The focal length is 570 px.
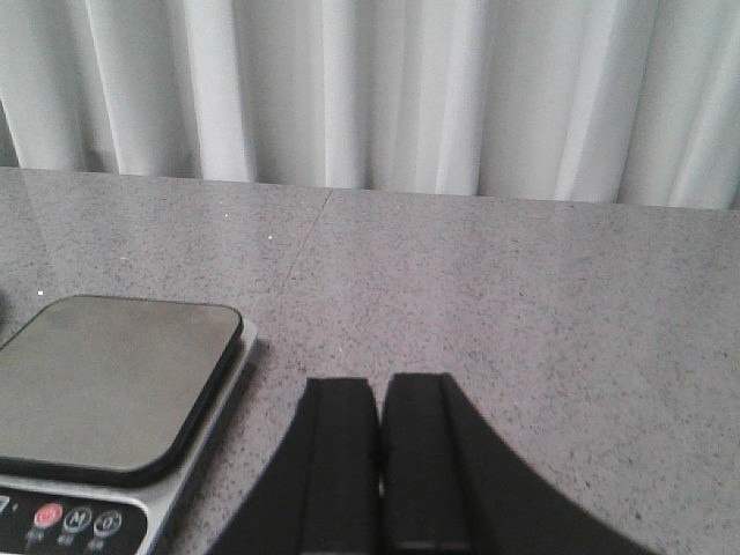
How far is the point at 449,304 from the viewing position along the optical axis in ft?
1.516

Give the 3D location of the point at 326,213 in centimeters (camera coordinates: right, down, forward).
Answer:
(-4.3, -5.5, 61.3)

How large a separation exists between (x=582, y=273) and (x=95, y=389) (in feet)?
1.293

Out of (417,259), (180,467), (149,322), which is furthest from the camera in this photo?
(417,259)

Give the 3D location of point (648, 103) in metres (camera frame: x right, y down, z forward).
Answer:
(0.302, -0.172, 0.617)

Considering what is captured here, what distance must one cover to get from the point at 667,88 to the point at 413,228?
307 millimetres

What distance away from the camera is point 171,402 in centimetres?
31.1

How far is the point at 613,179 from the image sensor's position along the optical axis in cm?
64.6

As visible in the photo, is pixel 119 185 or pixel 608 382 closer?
pixel 608 382

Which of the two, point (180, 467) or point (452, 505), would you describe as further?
point (180, 467)

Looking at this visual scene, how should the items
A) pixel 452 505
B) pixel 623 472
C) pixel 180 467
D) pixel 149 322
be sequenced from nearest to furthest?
1. pixel 452 505
2. pixel 180 467
3. pixel 623 472
4. pixel 149 322

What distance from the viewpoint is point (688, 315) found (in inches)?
17.78

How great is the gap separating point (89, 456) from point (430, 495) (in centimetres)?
25.4

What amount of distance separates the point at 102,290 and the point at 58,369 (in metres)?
0.150

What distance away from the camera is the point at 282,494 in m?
0.076

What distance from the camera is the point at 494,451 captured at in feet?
0.273

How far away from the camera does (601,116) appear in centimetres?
60.6

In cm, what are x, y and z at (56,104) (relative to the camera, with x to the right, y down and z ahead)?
(-37.4, -19.2, 69.1)

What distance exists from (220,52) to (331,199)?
0.642 ft

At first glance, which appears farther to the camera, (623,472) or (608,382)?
(608,382)

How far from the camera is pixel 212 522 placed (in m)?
0.289

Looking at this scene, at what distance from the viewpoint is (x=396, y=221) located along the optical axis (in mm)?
597
